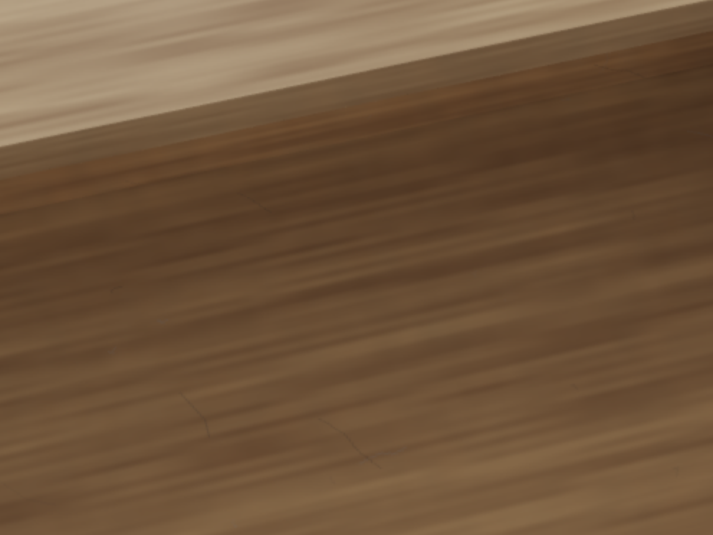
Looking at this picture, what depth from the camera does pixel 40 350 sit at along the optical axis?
32.9cm

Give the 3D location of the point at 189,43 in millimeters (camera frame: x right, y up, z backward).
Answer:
(-27, 36, -267)

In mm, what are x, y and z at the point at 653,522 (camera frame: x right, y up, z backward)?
(55, -48, -313)

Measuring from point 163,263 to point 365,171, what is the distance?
0.158 ft

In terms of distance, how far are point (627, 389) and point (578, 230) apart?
0.123 ft

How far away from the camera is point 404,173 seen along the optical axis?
35.3cm

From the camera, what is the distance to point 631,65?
0.36m

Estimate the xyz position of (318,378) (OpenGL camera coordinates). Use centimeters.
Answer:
(-0.8, -2.2, -32.7)

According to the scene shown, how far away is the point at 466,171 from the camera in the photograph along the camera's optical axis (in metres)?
0.35

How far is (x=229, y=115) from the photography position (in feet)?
0.87

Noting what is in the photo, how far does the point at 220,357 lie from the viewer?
329 millimetres

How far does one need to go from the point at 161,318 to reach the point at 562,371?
8.1 centimetres

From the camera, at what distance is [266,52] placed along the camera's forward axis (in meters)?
0.27

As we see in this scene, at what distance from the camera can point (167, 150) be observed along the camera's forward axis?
1.123 feet

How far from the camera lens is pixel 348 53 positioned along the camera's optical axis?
0.27 m
